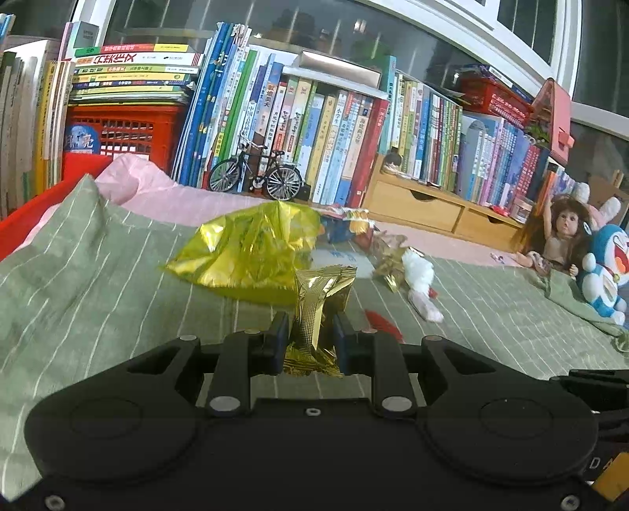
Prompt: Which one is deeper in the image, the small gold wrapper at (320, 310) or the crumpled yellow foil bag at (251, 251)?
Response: the crumpled yellow foil bag

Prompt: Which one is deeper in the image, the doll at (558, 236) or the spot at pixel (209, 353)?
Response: the doll at (558, 236)

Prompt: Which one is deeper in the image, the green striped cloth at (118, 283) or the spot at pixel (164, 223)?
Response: the spot at pixel (164, 223)

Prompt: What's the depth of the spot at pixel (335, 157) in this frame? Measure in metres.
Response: 0.549m

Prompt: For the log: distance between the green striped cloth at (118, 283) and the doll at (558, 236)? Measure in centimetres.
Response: 86.0cm

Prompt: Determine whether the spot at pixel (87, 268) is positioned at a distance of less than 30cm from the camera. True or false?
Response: true

